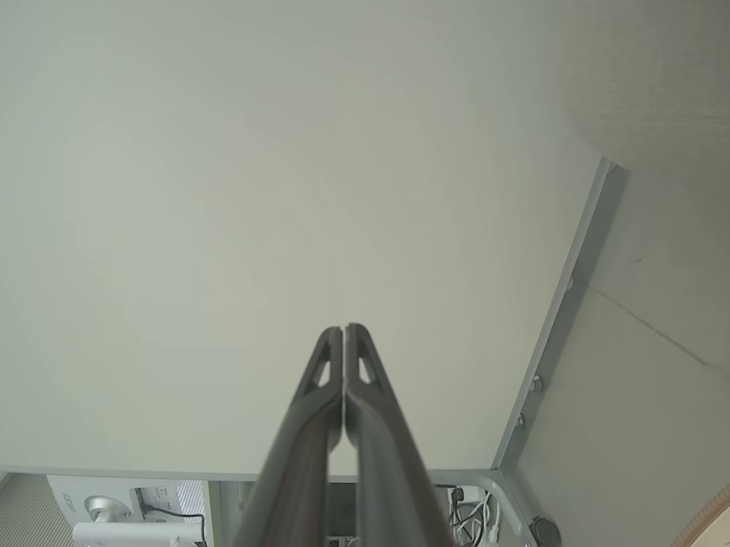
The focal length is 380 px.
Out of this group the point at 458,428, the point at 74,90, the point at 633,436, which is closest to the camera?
the point at 74,90

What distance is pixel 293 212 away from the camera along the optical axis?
0.613 metres

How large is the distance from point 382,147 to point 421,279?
9.35 inches

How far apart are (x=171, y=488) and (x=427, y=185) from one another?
1156 mm

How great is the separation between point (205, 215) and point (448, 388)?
0.576 metres

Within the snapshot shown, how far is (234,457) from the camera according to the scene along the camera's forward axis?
2.521 feet

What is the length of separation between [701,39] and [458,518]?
4.093ft

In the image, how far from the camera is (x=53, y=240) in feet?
1.869

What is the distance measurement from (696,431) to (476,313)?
1.161ft

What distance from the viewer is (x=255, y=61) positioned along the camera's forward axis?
0.538 m

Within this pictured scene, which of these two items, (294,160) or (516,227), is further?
(516,227)

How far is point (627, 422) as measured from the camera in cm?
62.0

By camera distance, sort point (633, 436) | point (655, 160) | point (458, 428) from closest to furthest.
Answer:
point (655, 160), point (633, 436), point (458, 428)

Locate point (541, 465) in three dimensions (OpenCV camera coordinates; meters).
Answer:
(0.396, 0.432, 0.821)

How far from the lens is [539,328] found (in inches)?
29.53

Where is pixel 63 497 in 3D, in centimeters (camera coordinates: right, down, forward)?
(-88.1, 65.2, 96.0)

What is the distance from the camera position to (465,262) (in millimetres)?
683

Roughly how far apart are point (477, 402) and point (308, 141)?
62.0 cm

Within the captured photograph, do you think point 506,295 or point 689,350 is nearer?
point 689,350

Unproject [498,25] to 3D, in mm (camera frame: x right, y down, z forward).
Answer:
(190, -355, 567)

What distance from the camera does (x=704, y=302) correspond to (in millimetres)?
526

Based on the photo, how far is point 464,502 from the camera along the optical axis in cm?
110.1

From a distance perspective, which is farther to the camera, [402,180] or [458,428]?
[458,428]
